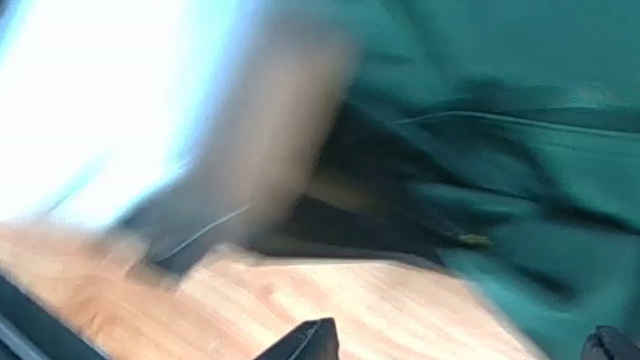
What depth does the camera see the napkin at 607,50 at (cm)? It's 27.0 cm away.
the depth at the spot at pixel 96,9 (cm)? I'd estimate 13.9 cm.
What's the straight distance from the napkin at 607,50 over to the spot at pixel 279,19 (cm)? I get 16.5 cm.
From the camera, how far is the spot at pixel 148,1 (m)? That's 0.133 m.
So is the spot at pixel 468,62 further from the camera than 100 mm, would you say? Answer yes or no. yes
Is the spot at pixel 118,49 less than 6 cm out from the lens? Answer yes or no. no
